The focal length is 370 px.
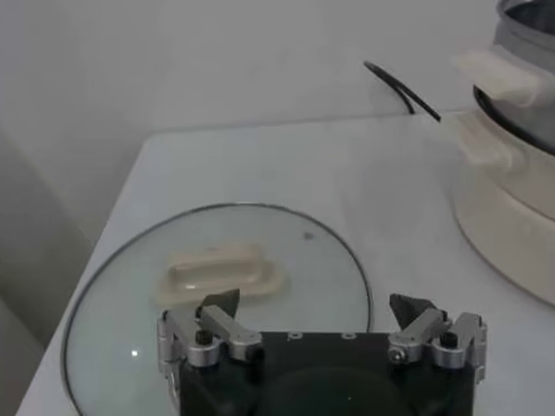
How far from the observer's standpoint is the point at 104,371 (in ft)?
1.007

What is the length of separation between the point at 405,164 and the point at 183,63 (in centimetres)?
35.7

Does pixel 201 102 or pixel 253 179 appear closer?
pixel 253 179

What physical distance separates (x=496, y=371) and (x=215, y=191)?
14.31 inches

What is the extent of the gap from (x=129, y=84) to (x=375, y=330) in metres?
0.493

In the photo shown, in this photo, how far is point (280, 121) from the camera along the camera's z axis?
62.6 centimetres

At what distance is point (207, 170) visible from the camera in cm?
53.5

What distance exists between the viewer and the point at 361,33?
1.794ft

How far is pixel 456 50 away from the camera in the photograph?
569 millimetres

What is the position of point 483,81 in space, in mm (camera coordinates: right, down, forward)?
(156, -95, 273)

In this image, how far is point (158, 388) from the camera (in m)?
0.296

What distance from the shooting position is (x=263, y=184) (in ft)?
1.638

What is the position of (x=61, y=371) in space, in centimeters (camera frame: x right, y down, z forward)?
(-17.5, 13.3, 30.8)

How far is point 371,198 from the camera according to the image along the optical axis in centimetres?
46.7

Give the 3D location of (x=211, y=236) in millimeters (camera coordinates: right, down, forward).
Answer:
(-73, 32, 420)

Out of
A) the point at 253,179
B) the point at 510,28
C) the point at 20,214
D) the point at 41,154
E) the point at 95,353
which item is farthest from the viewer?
the point at 20,214

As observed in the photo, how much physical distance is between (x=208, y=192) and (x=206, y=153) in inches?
4.02

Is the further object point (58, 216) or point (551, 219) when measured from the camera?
point (58, 216)

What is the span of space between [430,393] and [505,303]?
10.58 inches

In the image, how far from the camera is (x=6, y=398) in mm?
628

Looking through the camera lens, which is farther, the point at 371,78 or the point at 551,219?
the point at 371,78

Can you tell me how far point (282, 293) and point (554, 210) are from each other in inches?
9.69

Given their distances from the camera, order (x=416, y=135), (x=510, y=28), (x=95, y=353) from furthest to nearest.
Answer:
(x=416, y=135)
(x=95, y=353)
(x=510, y=28)
